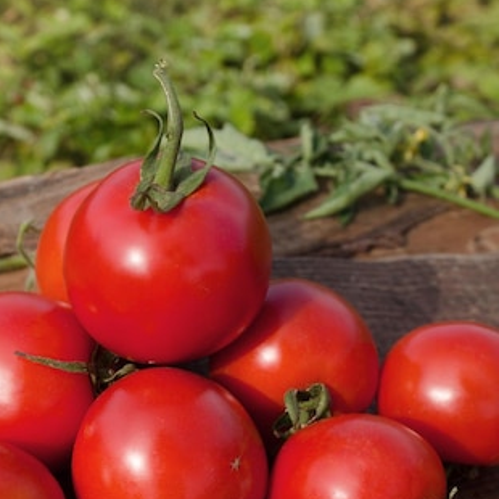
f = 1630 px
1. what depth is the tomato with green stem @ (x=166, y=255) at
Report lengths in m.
0.561 metres
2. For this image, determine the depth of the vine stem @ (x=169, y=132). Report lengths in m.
0.545 metres
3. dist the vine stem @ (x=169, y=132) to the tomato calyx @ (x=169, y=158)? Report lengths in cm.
1.1 centimetres
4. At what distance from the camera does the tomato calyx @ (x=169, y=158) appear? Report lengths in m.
0.553 metres
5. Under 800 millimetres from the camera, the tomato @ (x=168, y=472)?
Yes
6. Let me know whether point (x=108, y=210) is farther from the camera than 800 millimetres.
No
